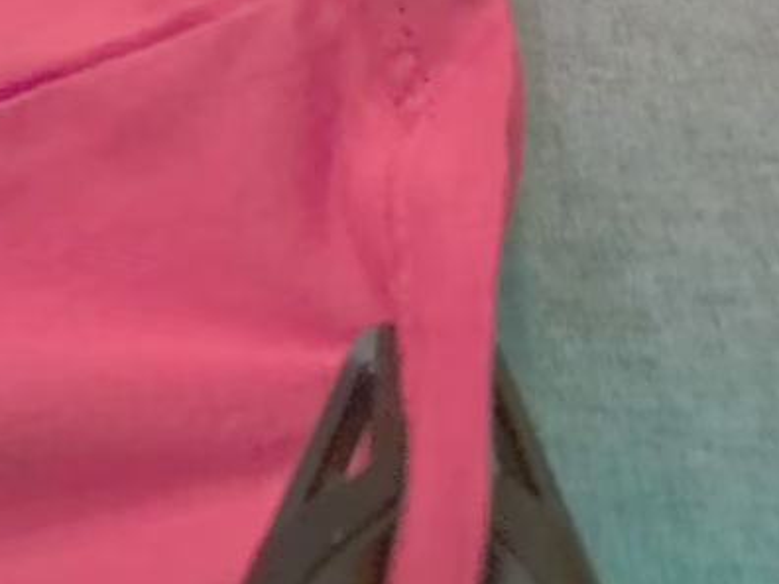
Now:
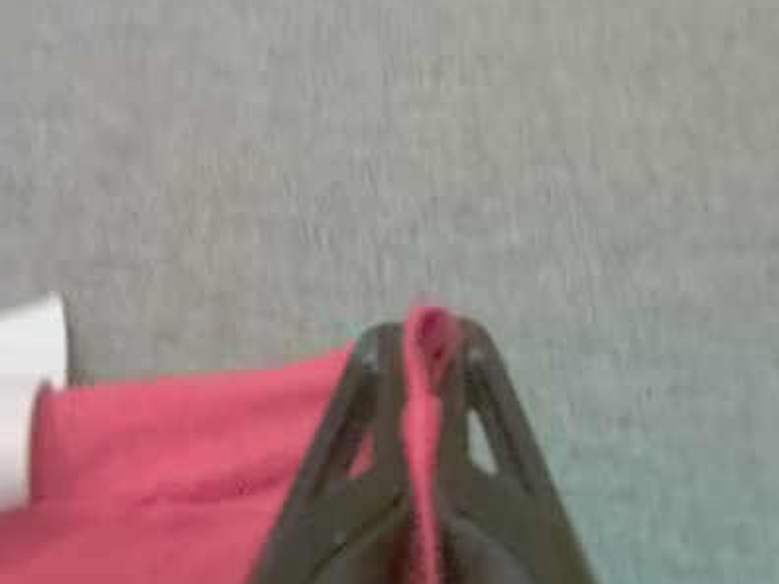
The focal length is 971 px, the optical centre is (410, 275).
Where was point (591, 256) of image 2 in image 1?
out of view
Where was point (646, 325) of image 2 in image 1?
out of view
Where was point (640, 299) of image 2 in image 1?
out of view
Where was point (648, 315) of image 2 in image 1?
out of view
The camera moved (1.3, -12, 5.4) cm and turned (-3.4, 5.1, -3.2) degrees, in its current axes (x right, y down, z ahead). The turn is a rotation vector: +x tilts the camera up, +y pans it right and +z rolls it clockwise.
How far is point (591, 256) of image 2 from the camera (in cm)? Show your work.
In image 1: out of view, so can't triangulate
Estimated depth ~ 15.1 cm
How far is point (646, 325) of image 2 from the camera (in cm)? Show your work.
In image 1: out of view, so can't triangulate
Estimated depth ~ 14.5 cm
